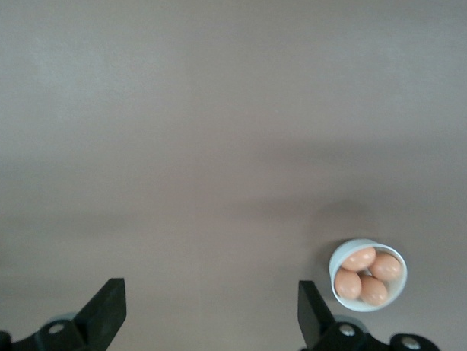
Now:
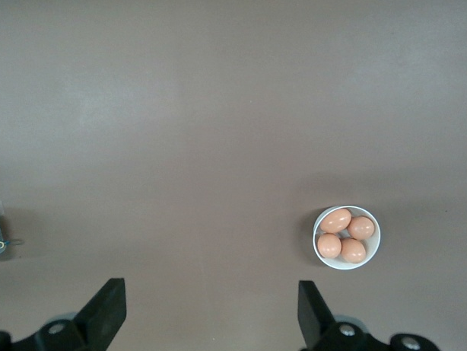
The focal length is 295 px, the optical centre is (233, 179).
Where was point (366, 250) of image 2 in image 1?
[389, 293]
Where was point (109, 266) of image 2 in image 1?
[86, 290]
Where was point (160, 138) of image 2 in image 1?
[161, 145]
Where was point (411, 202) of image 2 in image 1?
[440, 240]
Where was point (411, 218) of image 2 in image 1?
[437, 256]
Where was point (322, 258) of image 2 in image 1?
[339, 298]
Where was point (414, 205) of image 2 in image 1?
[442, 243]
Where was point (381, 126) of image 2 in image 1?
[422, 154]
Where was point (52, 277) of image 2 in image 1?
[13, 299]
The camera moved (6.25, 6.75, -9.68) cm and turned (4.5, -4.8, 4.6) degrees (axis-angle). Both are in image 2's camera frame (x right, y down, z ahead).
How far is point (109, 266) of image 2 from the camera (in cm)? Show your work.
In image 1: (86, 290)
Lens distortion: small
With the camera's turn undone = (86, 290) rotated by (-4.5, 4.8, -4.6) degrees = (121, 323)
Parallax in y = 323 - 266 = 57 px
Pixels from centre = 323 - 179 = 144 px
Depth = (focal length × move down - pixels from centre × move ahead) / parallax = (295 × 6.75 - 144 × (-9.68)) / 57 = (1991.25 - (-1393.92)) / 57 = 3385.17 / 57 = 59.4 cm
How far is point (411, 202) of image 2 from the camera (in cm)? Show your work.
In image 1: (440, 240)
Lens distortion: small
With the camera's turn undone = (440, 240) rotated by (-4.5, 4.8, -4.6) degrees = (489, 250)
Parallax in x = 489 - 411 = 78 px
Pixels from centre = 489 - 233 = 256 px
Depth = (focal length × move right - pixels from centre × move ahead) / parallax = (295 × 6.25 - 256 × (-9.68)) / 78 = (1843.75 - (-2478.08)) / 78 = 4321.83 / 78 = 55.4 cm
